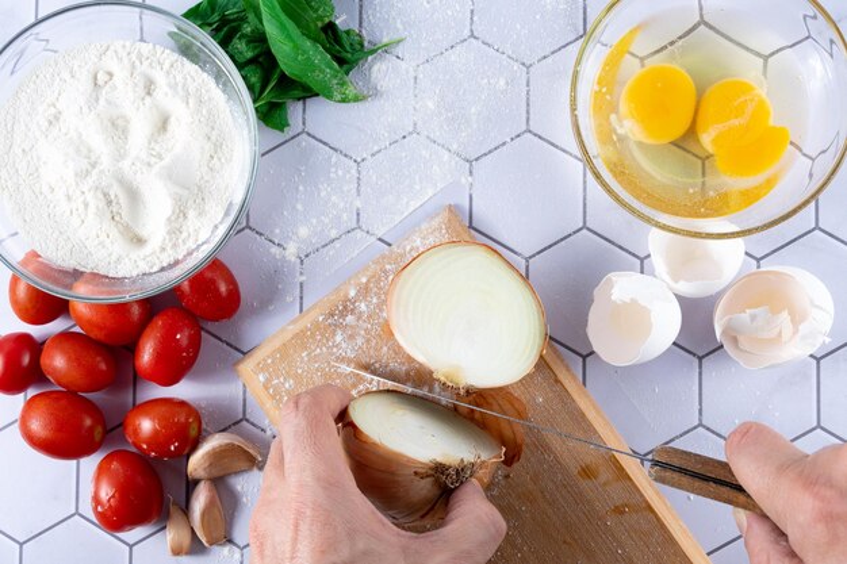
Query: Find the real distance, not the image one, between the red cherry tomato at (62, 425) and the cracked eggshell at (774, 317).
(A) 8in
(B) 35in
(C) 21in
(D) 13in
Result: (D)
Query: Ignore everything else; how wide is the halved onion at (413, 453)? Report lengths in inches. Round it.
Result: 3in.
Query: How far is the cracked eggshell at (774, 317) from me, looking through this camera?
(A) 56in
(B) 27in
(C) 13in
Result: (B)
Query: please estimate depth for the kitchen knife
(A) 44in
(B) 24in
Result: (B)
